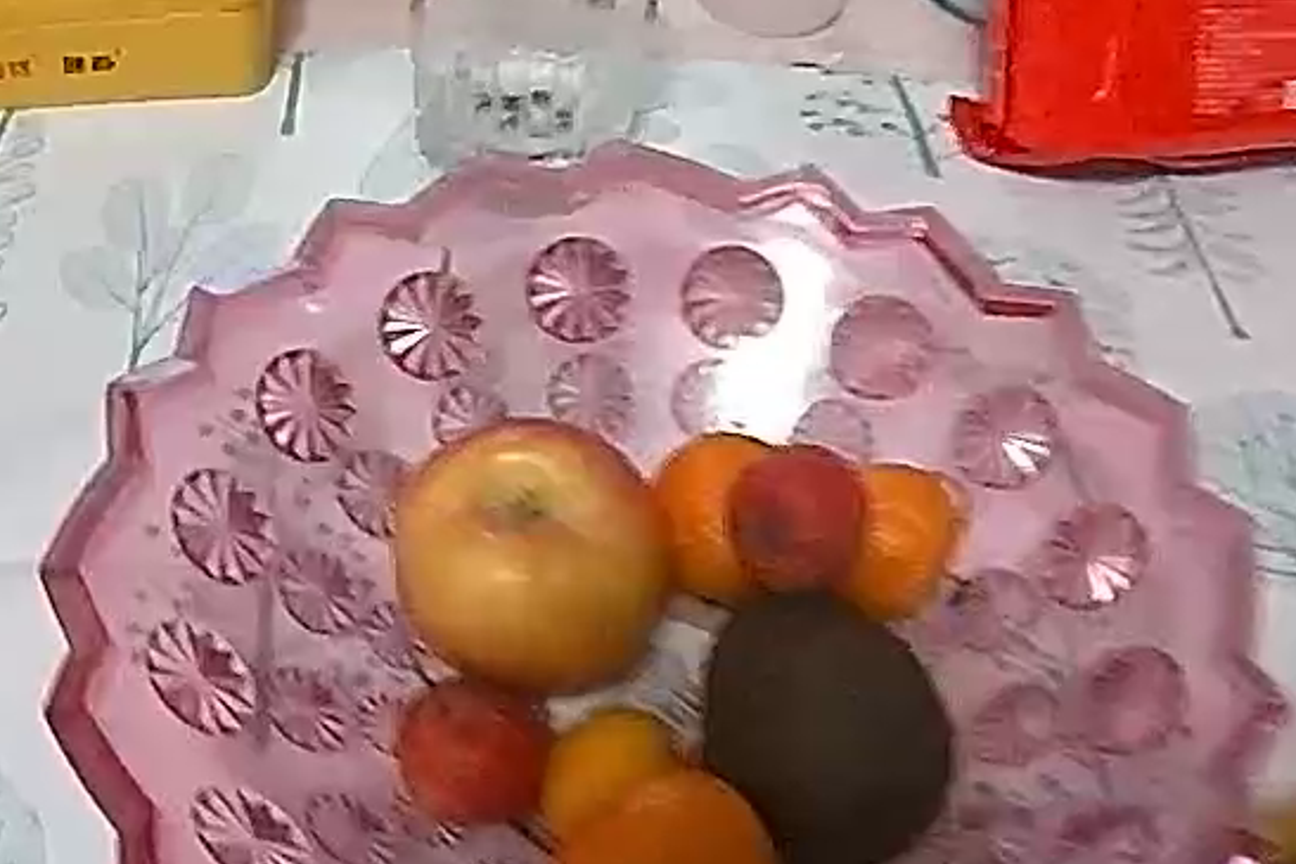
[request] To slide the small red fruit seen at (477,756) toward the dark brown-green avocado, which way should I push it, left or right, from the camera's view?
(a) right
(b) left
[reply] (a) right
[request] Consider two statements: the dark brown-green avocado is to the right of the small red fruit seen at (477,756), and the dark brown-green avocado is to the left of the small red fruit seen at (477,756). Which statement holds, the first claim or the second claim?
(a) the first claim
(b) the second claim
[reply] (a) the first claim
